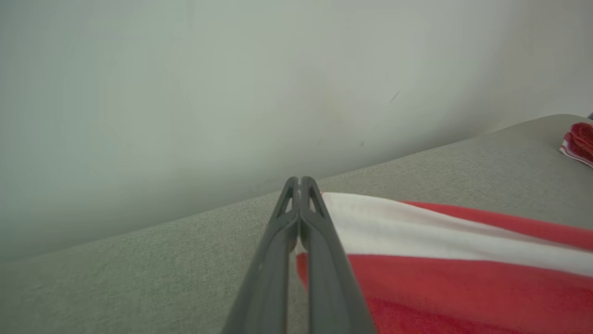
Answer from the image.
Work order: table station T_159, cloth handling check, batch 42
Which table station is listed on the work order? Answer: The work order lists table station T_159.
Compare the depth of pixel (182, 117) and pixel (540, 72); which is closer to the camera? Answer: That's pixel (182, 117).
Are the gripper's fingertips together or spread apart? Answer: Together at the tips
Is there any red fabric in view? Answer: Yes, there is red fabric on the right side of the photo.
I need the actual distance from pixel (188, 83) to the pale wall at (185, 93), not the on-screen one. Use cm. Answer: 1.1 cm or so.
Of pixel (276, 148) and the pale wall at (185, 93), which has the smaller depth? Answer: It looks like the pale wall at (185, 93) is nearer.
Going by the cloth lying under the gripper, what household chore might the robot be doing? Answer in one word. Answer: Folding
